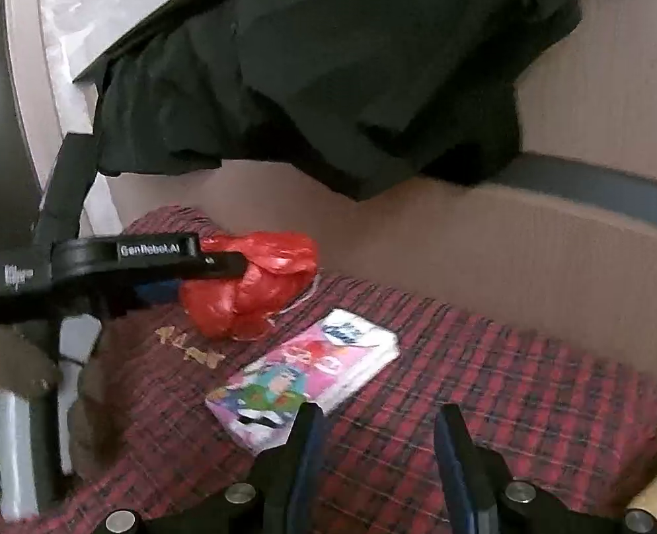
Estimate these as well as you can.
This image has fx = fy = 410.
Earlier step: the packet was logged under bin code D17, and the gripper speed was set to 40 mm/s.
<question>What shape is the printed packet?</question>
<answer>The printed packet is rectangular.</answer>
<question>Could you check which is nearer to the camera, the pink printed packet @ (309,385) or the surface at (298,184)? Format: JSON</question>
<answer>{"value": "pink printed packet @ (309,385)"}</answer>
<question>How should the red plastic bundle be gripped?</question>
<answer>Grip it gently but securely, since the thin plastic could tear or slip.</answer>
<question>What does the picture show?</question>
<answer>Black grippers are near a crumpled red plastic bundle and a colorful printed packet on a red and black plaid cloth, with dark fabric above.</answer>
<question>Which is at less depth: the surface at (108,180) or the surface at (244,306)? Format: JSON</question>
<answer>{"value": "surface at (244,306)"}</answer>
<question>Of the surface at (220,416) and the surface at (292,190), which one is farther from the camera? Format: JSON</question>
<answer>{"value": "surface at (292,190)"}</answer>
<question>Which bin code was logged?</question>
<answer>The logged bin code was D17.</answer>
